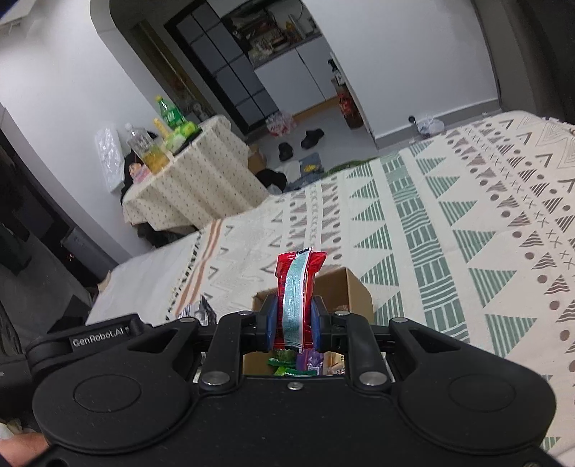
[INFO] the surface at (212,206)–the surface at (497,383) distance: 1005 mm
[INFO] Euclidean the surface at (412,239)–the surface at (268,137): 2540 mm
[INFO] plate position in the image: can't see any plate
